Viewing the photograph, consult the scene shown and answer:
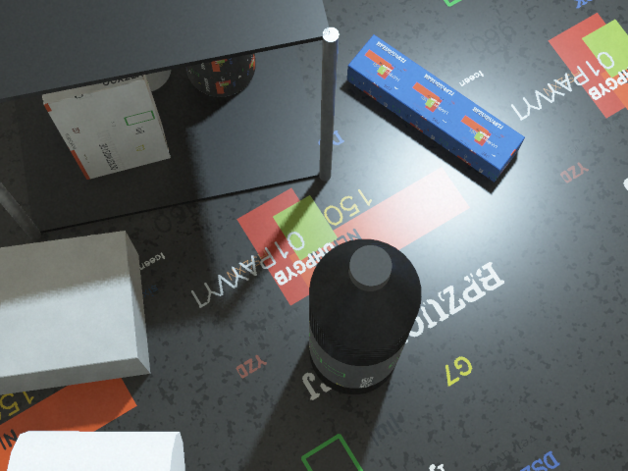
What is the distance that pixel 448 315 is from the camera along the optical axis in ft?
3.50

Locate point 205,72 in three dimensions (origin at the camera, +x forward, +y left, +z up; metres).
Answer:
(1.070, 0.109, 0.164)

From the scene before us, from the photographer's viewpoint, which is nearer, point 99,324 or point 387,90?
point 99,324

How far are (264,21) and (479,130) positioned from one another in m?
0.34

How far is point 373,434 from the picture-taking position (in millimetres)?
1030

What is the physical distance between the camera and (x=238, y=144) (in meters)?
1.11

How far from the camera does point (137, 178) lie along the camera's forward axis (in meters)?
1.10

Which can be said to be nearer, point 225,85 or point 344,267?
point 344,267

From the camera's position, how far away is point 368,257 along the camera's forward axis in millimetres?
759

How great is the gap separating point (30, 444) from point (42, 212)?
0.57m

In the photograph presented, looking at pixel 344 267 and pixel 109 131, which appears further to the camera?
pixel 109 131

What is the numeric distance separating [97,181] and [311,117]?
0.760 ft

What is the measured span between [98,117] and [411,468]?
1.450ft

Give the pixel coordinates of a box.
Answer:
[109, 125]

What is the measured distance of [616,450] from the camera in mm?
1027

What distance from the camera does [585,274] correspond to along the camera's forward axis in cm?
107.9

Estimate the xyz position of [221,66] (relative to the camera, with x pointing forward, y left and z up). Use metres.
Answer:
(1.056, 0.092, 0.167)

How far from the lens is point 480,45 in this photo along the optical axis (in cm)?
115.4
